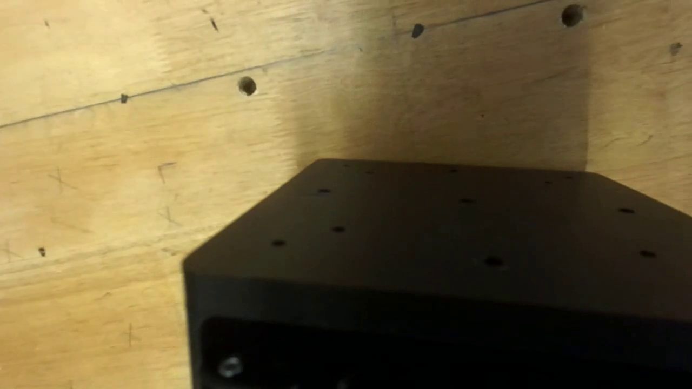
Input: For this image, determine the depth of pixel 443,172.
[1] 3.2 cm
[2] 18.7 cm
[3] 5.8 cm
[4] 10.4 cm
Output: [2]
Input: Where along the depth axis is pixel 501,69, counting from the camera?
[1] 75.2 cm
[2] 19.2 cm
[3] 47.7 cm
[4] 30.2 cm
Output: [2]
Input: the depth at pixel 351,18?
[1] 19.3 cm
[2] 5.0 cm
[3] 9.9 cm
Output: [1]
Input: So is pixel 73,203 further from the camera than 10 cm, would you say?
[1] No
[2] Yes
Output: [2]
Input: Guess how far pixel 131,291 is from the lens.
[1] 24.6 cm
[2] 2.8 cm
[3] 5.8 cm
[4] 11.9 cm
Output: [1]
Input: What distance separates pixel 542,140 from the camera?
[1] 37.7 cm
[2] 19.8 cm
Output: [2]
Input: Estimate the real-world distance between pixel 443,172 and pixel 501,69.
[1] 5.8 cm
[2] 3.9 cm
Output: [1]
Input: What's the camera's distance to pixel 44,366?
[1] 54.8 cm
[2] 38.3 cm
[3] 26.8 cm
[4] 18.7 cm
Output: [3]
